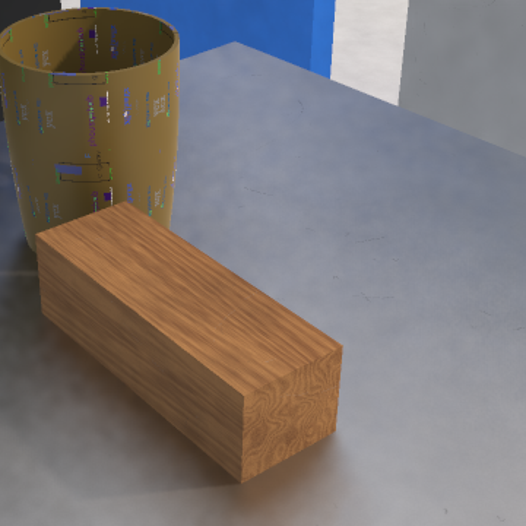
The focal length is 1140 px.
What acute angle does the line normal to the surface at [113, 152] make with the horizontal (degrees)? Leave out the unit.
2
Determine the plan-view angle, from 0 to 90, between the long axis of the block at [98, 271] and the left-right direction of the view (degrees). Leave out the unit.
49
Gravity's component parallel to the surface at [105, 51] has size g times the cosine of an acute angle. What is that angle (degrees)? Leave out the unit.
1
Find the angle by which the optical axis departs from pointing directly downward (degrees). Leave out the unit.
58
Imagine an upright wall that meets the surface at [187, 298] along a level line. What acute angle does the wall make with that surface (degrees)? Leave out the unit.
90
